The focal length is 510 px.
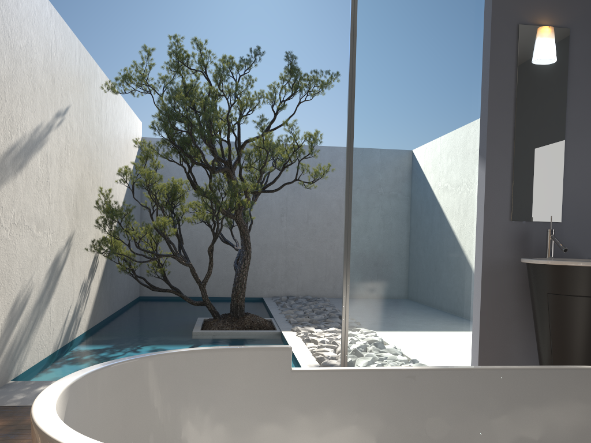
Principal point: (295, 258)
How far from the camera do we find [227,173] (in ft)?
20.0

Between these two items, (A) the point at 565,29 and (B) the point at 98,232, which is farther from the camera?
(B) the point at 98,232

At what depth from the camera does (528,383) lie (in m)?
1.72

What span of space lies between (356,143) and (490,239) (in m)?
1.08

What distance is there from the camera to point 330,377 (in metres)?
1.63

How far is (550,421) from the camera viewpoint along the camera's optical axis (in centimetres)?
172

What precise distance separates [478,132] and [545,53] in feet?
2.03

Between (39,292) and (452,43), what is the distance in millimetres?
3651

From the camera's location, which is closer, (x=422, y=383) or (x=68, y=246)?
(x=422, y=383)

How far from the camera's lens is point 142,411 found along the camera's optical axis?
143 centimetres

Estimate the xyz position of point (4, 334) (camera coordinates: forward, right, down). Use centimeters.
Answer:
(354, -201, 53)

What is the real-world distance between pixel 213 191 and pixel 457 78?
121 inches

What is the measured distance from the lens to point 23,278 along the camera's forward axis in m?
3.85

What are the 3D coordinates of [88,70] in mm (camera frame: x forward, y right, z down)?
(5446, -2213, -2005)

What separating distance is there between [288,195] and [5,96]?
5.98 m

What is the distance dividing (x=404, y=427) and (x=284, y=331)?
4200 mm

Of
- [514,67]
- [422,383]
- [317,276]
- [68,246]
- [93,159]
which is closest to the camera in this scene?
[422,383]

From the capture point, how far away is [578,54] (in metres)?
3.37

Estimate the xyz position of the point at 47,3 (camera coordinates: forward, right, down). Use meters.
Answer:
(4.23, -2.05, -2.12)

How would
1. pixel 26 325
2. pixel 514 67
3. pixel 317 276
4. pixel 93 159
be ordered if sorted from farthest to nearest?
pixel 317 276
pixel 93 159
pixel 26 325
pixel 514 67

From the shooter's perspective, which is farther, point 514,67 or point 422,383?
point 514,67

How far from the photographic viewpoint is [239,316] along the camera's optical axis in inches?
242

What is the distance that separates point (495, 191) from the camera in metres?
3.33
